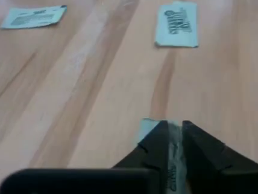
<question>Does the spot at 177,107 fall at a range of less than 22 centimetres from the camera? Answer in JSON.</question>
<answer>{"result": true}</answer>
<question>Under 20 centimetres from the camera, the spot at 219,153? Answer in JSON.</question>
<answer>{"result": true}</answer>
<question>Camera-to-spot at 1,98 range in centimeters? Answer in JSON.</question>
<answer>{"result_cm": 12.2}</answer>
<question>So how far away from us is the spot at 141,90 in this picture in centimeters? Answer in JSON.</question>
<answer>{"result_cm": 10.6}</answer>
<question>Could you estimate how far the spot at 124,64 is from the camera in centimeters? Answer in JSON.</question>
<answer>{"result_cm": 11.9}</answer>
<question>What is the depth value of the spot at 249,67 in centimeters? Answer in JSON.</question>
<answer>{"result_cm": 9.9}</answer>
